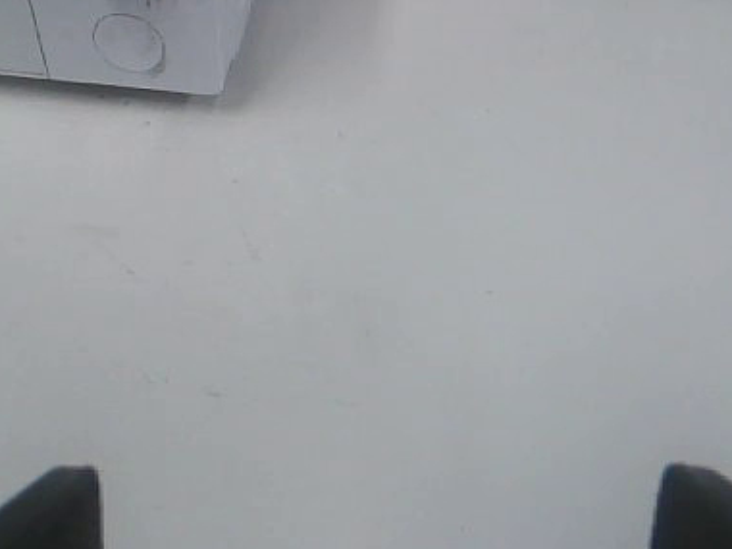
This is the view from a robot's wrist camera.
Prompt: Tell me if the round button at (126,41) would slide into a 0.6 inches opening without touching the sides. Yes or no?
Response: no

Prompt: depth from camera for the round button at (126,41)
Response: 19.4 inches

